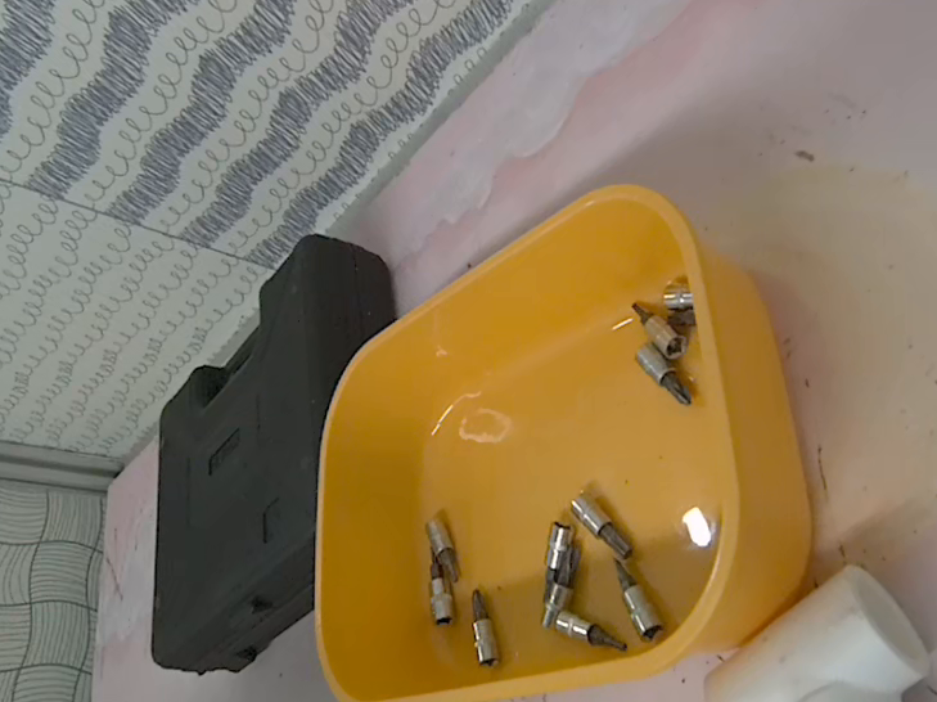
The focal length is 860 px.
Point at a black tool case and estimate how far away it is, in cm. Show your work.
Position in the image: (240, 423)
Edge pixels: (191, 670), (315, 236)
Size in pixels = √((315 − 191)² + (670 − 236)²) = 451 px
True size ≈ 26.9 cm
Distance from the camera = focal length × true size / size in pixels = 860 × 26.9 / 451 = 51.3 cm
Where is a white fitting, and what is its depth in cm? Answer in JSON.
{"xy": [806, 696], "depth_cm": 25.3}
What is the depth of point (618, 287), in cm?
38.2
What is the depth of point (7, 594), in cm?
85.0
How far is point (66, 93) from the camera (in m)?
0.552
